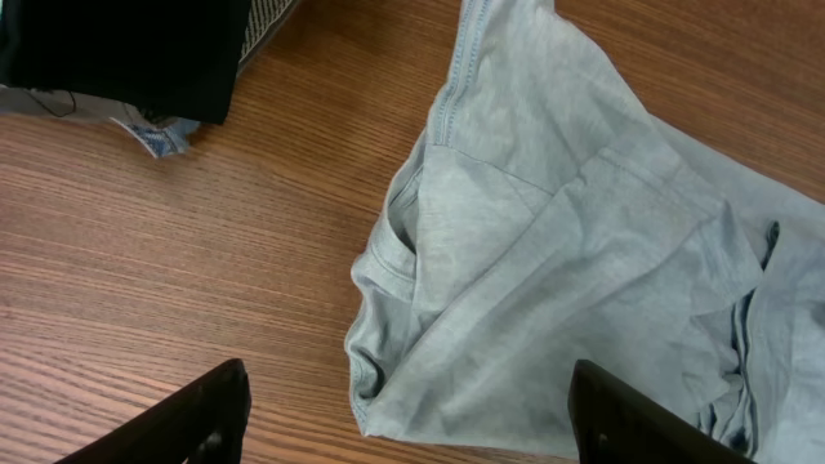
does the tool need to go right to center on the black cloth at [147, 52]
Return JSON. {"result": false}
Camera-to-black cloth at [147, 52] range? Give it in mm. Roughly is fine. Return JSON. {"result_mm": 109}
In the wrist cam view, is the black cloth at [147, 52] up or down from where the gripper points, and by how much? Give it in mm. Roughly is fine. Return JSON. Count down as positive. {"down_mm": -67}
